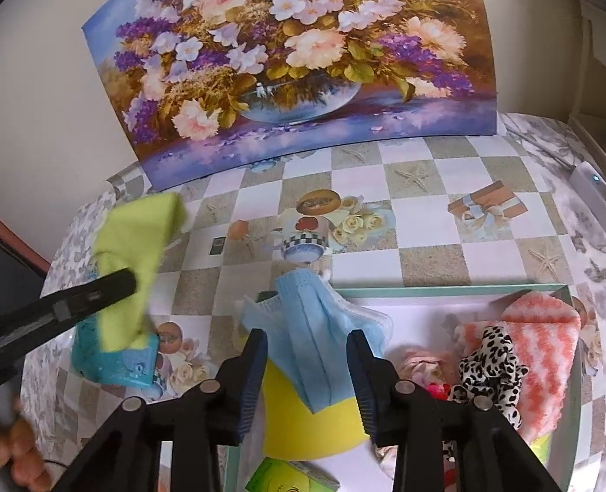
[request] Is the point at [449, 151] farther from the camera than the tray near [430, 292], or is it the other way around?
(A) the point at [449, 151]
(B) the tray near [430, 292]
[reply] A
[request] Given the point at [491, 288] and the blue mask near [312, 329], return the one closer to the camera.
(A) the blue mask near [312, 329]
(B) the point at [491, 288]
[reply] A
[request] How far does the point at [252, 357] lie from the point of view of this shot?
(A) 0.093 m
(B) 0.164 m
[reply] A
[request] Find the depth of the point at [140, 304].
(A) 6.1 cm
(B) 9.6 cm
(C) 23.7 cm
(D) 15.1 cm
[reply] D
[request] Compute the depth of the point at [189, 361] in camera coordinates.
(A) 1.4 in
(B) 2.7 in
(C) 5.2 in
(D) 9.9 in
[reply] D
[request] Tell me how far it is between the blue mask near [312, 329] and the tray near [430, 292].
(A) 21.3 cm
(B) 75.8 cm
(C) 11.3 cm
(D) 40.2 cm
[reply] C
